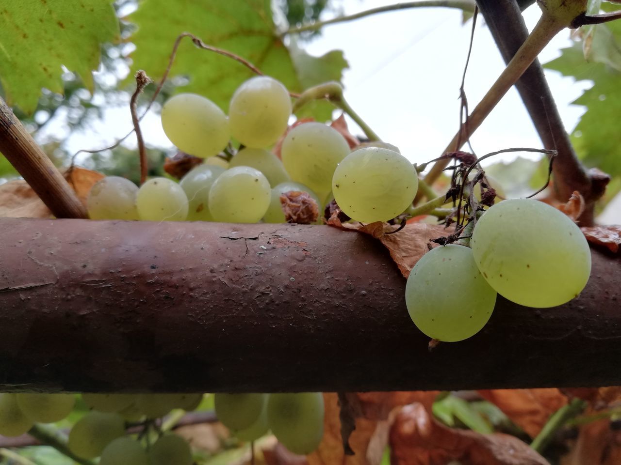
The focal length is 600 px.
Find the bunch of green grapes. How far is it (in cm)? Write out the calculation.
Pixel: (274, 417)
Edge pixels: (216, 409), (323, 425)
Size in the image = sqrt((323 - 216)^2 + (425 - 409)^2) = 108 px
Actual size: about 2.6 cm
Depth = focal length * actual size / size in the image = 600 * 2.6 / 108 = 14.4 cm
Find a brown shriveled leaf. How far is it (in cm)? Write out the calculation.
Pixel: (400, 240)
Edge pixels: (328, 224), (435, 245)
Size in the image = sqrt((435 - 328)^2 + (245 - 224)^2) = 109 px
Actual size: about 2.1 cm
Depth = focal length * actual size / size in the image = 600 * 2.1 / 109 = 11.6 cm
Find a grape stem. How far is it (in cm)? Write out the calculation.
Pixel: (336, 100)
Edge pixels: (306, 88), (381, 139)
Size in the image = sqrt((381 - 306)^2 + (139 - 88)^2) = 91 px
Actual size: about 2.3 cm
Depth = focal length * actual size / size in the image = 600 * 2.3 / 91 = 15.2 cm
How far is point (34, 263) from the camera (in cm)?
10.7
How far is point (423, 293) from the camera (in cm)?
9.9
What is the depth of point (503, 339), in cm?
10.9
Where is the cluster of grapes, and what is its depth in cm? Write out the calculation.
Pixel: (259, 165)
Edge pixels: (92, 188), (410, 165)
Size in the image = sqrt((410 - 92)^2 + (188 - 165)^2) = 319 px
Actual size: about 7.3 cm
Depth = focal length * actual size / size in the image = 600 * 7.3 / 319 = 13.7 cm
